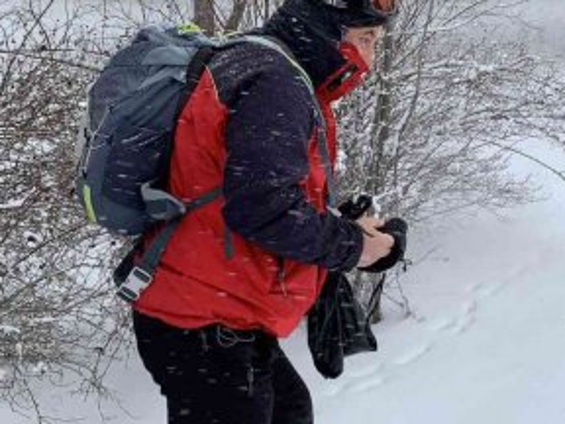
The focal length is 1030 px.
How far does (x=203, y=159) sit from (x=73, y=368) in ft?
9.85

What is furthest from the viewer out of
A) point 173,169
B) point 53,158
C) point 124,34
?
point 124,34

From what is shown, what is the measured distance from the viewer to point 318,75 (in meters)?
2.33

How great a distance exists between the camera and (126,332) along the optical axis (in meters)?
5.06

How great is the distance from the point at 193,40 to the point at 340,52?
1.10 feet

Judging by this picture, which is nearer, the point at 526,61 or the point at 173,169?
the point at 173,169

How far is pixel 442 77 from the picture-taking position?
17.3 feet

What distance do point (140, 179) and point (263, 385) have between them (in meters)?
0.56

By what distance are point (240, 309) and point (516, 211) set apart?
16.2 ft

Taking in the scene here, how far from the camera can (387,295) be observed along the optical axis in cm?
577

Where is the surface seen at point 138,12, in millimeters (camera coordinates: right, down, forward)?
(-916, -1265, 6521)

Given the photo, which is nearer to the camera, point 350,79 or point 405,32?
point 350,79

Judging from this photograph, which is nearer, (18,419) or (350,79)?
(350,79)

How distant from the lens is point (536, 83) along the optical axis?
215 inches

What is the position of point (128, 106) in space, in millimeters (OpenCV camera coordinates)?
(-328, -224, 2196)

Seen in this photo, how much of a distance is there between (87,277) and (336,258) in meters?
2.79

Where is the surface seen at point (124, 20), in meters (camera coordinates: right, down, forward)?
(-0.87, -1.06, 5.68)

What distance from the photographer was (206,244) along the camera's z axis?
221 cm

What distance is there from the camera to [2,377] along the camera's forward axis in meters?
4.59

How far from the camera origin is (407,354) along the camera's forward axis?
191 inches

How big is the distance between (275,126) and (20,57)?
277 centimetres

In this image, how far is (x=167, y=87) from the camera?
2187 mm

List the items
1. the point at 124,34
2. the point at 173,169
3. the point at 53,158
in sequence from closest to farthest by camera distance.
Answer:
the point at 173,169
the point at 53,158
the point at 124,34
